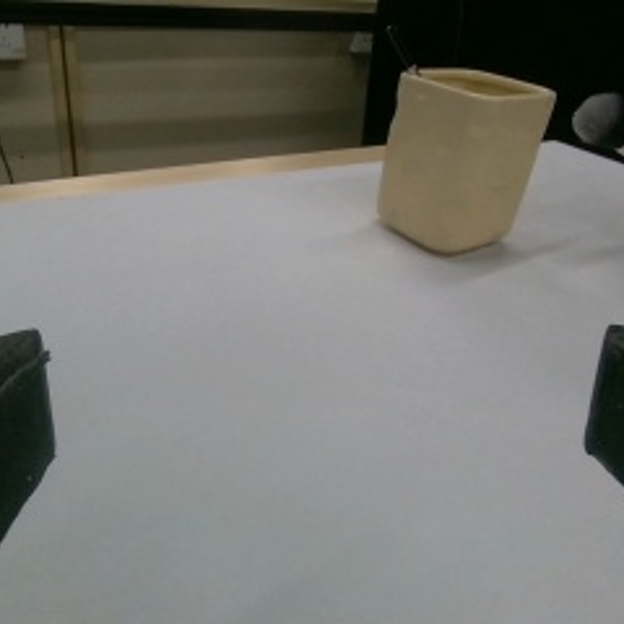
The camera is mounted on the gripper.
[INFO] the cup real width (centimeters): 9.8
[INFO] depth to the cup (centimeters): 33.9
